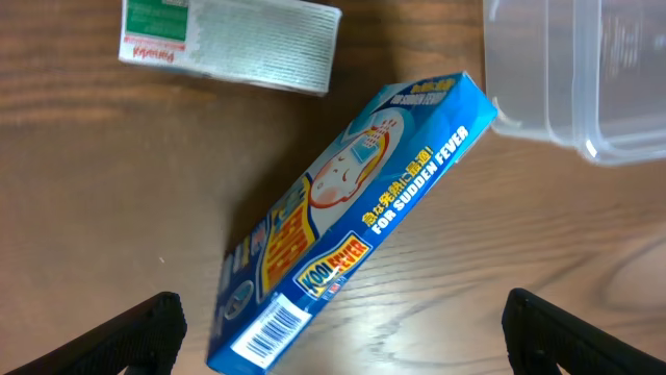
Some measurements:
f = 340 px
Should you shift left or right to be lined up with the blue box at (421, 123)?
right
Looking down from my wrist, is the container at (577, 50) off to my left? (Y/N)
N
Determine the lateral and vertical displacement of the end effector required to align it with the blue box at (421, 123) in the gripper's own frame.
3.8 centimetres right and 3.3 centimetres up
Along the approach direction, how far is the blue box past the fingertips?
7.3 centimetres
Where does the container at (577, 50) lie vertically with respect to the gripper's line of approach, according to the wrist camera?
6.1 centimetres up
